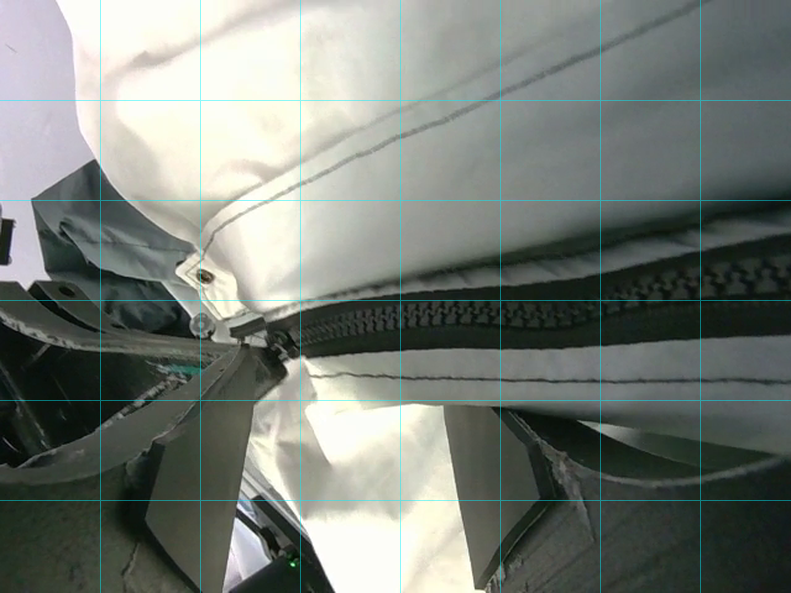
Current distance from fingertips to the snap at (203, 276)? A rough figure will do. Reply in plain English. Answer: The snap at (203, 276) lies roughly 0.21 m from the fingertips.
